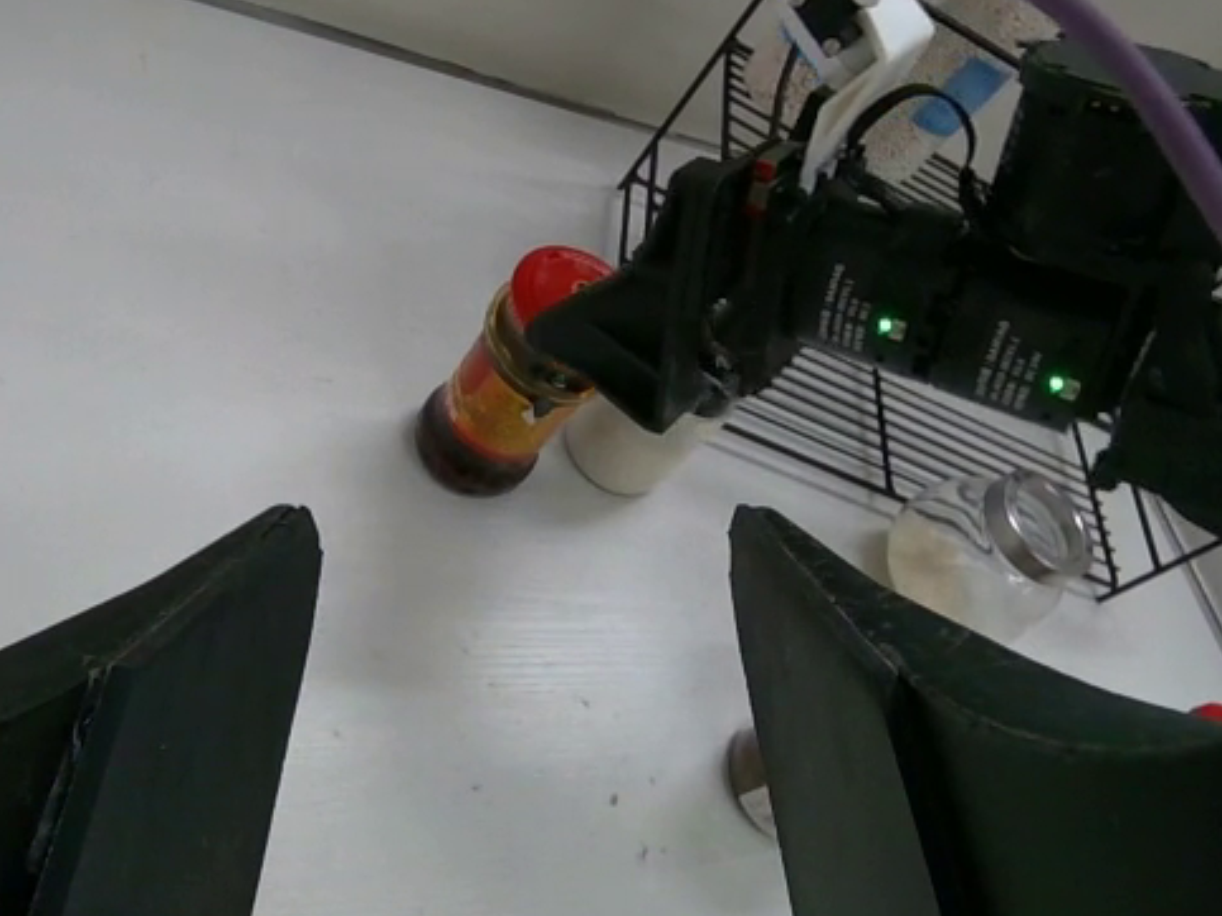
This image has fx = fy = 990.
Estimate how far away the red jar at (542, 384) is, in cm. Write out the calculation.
True size ≈ 5.5 cm
Edges: (476, 342), (578, 407)
Size in pixels = √((578 - 476)² + (407 - 342)²) = 121 px
Distance = focal length · true size / size in pixels = 990 · 5.5 / 121 = 45.0 cm
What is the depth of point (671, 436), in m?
0.52
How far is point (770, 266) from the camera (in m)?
0.33
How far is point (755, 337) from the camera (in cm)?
34.9
